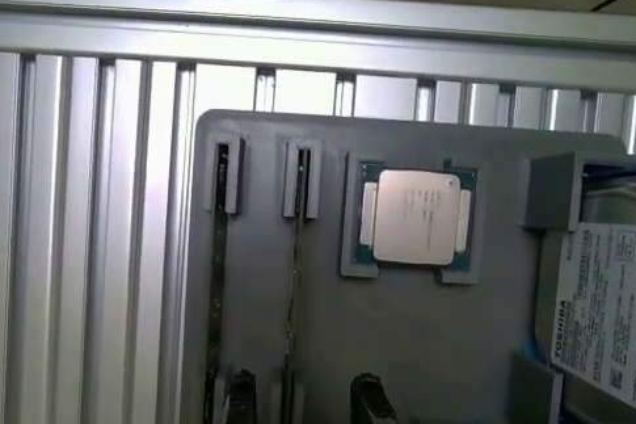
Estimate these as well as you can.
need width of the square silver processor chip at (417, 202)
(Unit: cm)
About 3.7 cm.
